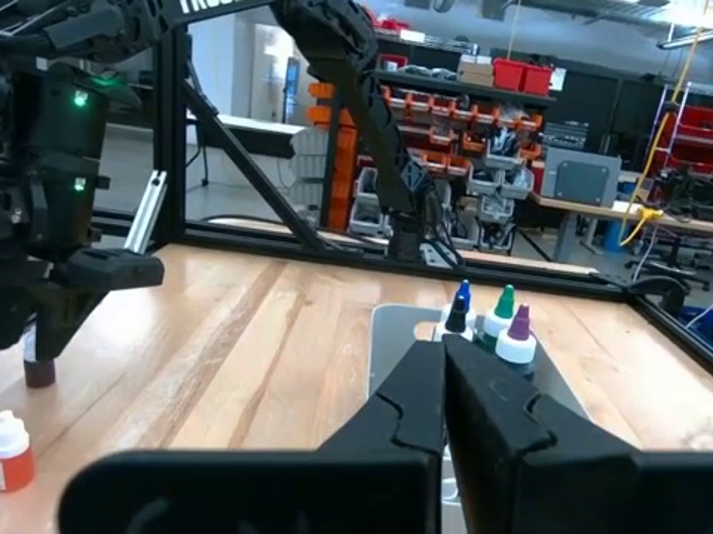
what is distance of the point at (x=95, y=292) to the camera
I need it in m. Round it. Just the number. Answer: 0.34
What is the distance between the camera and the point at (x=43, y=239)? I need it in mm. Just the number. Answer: 313
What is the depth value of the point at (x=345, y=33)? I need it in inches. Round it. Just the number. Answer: 19
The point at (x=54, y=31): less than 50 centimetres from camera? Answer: yes
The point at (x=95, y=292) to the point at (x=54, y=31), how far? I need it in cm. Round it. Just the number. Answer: 16
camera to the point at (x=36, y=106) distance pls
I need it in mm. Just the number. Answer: 304
